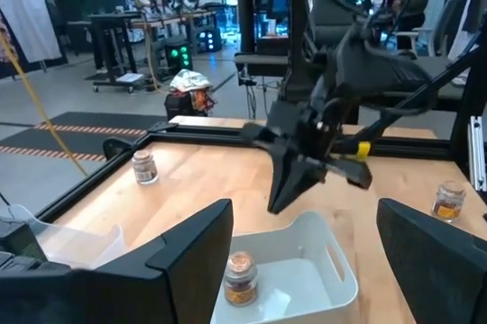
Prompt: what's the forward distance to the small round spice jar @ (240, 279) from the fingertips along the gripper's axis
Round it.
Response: Approx. 0.16 meters

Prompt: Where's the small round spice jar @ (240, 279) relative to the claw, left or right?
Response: Left

